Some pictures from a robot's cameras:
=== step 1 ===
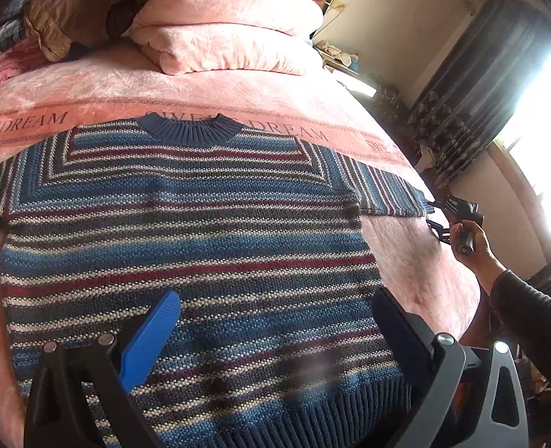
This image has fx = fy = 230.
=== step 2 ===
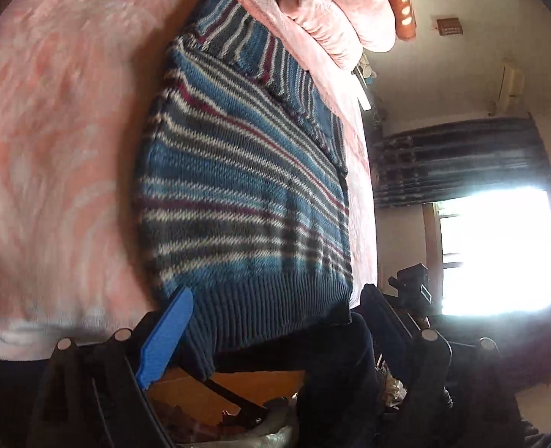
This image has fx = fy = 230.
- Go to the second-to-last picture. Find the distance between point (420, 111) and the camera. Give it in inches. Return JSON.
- {"answer_in": 82}
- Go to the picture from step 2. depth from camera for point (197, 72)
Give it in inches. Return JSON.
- {"answer_in": 8}
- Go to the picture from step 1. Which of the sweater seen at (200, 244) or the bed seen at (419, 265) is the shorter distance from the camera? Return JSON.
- {"answer": "sweater"}
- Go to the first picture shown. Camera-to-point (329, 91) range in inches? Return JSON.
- {"answer_in": 33}
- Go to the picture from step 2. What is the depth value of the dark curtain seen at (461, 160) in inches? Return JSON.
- {"answer_in": 82}
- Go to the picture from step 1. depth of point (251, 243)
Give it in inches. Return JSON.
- {"answer_in": 11}
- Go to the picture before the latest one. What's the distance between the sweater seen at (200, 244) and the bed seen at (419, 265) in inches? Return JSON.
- {"answer_in": 17}
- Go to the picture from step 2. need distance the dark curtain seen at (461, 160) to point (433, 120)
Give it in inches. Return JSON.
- {"answer_in": 28}
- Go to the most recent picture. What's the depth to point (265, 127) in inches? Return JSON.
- {"answer_in": 12}
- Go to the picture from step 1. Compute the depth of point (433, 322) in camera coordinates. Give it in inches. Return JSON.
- {"answer_in": 13}
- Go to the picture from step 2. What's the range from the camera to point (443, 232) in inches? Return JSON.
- {"answer_in": 89}
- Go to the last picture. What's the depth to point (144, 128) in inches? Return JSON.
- {"answer_in": 6}
